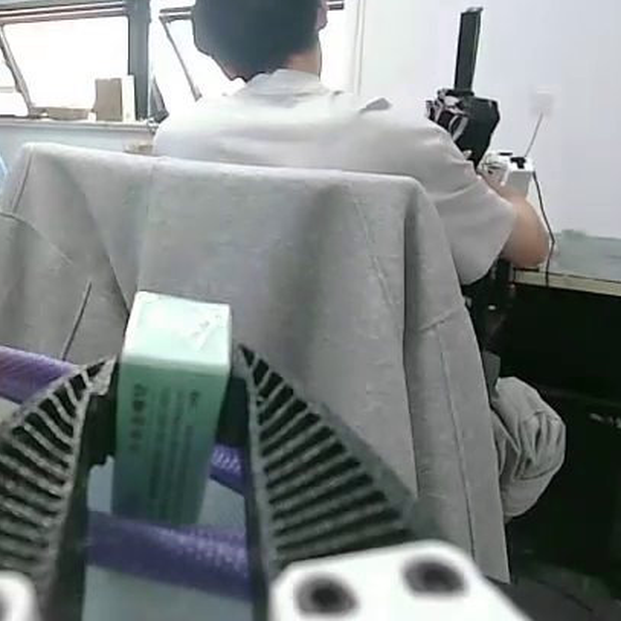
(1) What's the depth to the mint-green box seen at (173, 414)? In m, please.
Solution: Roughly 0.126 m.
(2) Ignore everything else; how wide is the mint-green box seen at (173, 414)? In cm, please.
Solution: Roughly 1.9 cm.
